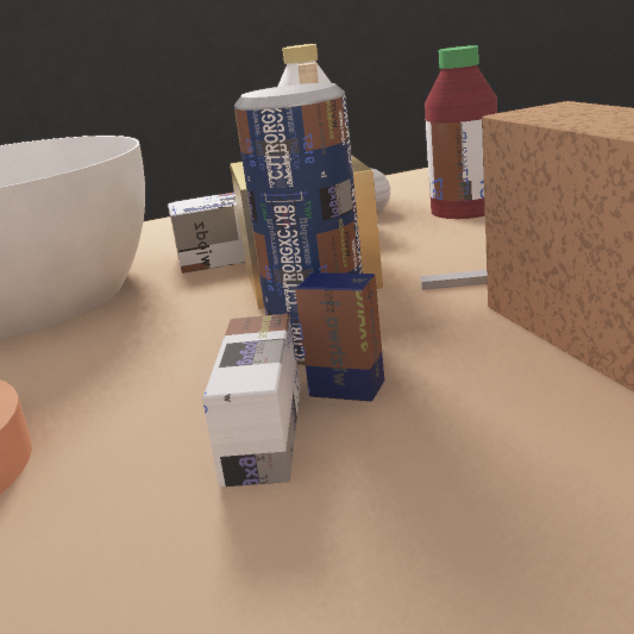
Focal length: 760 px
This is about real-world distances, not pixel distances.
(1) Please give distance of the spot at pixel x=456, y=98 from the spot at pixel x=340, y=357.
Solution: 31.0 centimeters.
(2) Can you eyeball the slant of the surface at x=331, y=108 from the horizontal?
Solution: 90°.
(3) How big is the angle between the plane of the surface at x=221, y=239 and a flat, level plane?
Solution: 90°.
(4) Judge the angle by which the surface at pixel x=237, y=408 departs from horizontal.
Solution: 90°.
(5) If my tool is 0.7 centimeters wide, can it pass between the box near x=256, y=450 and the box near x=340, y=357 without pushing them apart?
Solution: Nope.
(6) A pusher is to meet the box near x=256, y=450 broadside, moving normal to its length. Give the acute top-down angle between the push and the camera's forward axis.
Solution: 88°.
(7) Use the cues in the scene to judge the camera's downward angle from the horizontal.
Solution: 22°.
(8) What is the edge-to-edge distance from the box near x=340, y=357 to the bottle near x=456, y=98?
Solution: 27.9 centimeters.
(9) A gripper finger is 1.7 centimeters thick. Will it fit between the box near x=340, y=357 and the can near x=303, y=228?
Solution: Nope.
